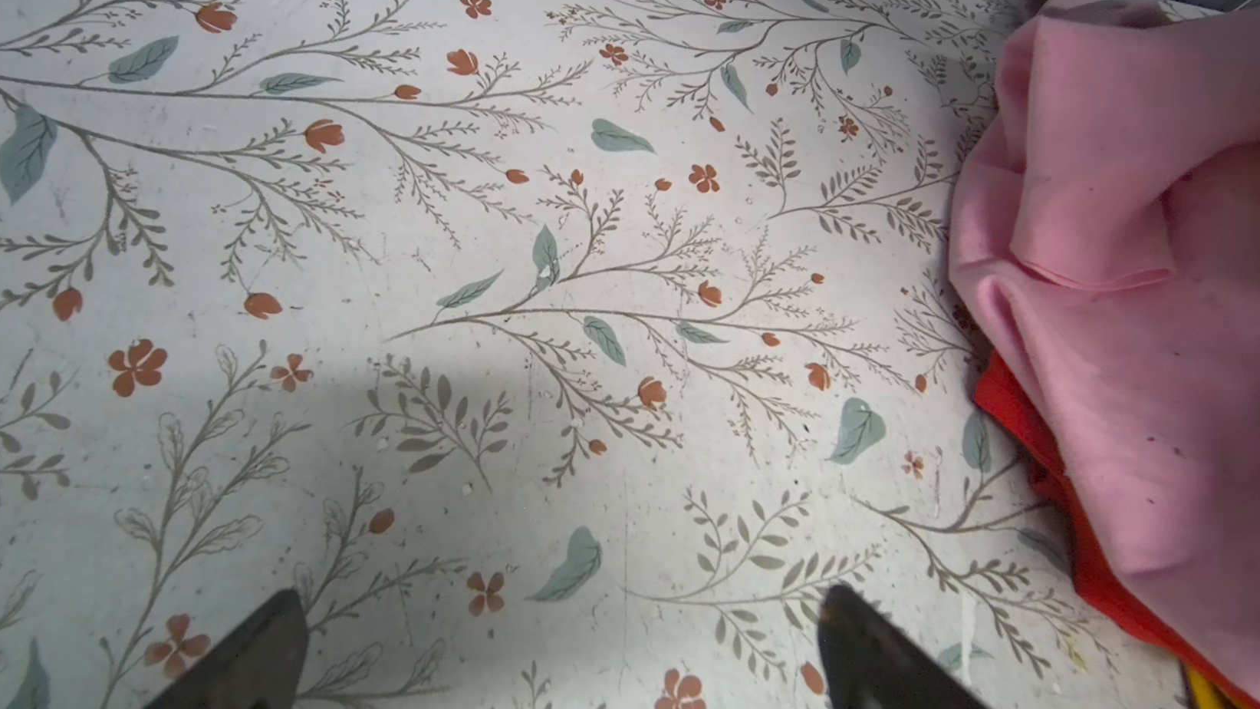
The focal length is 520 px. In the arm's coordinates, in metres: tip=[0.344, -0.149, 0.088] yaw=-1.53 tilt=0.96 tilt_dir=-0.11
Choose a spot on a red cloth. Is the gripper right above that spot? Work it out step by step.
Red cloth: pixel (1002, 397)
Going straight down, the gripper lands at: (505, 617)
Offset right in the picture ~ 0.208 m
Offset up in the picture ~ 0.076 m
Picture right, in the arm's axes = (cos(yaw), sin(yaw)) = (cos(-1.53), sin(-1.53)) = (0.041, -0.999)
Picture up, in the arm's axes = (-sin(yaw), cos(yaw)) = (0.999, 0.041)
Move = offset right * picture right + offset up * picture up = 0.208 * (0.041, -0.999) + 0.076 * (0.999, 0.041) = (0.084, -0.205) m
Goal = tip + move = (0.344, -0.149) + (0.084, -0.205) = (0.428, -0.354) m
Length of the move = sqrt(0.084**2 + (-0.205)**2) = 0.222 m
Lined up (within 0.02 m)? 0.222 >= 0.02, so no
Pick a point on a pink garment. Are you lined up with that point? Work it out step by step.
Pink garment: pixel (1125, 196)
Going straight down, the gripper lands at: (505, 617)
Offset right in the picture ~ 0.251 m
Offset up in the picture ~ 0.146 m
Picture right, in the arm's axes = (cos(yaw), sin(yaw)) = (cos(-1.53), sin(-1.53)) = (0.041, -0.999)
Picture up, in the arm's axes = (-sin(yaw), cos(yaw)) = (0.999, 0.041)
Move = offset right * picture right + offset up * picture up = 0.251 * (0.041, -0.999) + 0.146 * (0.999, 0.041) = (0.156, -0.245) m
Goal = tip + move = (0.344, -0.149) + (0.156, -0.245) = (0.500, -0.394) m
Length of the move = sqrt(0.156**2 + (-0.245)**2) = 0.290 m
Lined up (within 0.02 m)? 0.290 >= 0.02, so no
